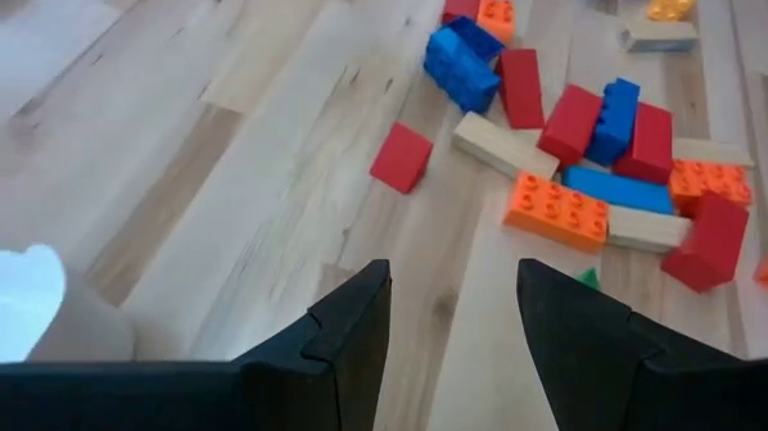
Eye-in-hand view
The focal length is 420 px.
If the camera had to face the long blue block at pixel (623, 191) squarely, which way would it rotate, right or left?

right

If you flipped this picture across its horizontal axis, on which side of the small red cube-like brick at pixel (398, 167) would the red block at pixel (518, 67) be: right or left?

right

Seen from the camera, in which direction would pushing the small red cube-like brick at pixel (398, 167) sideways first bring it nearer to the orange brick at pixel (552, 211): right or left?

right

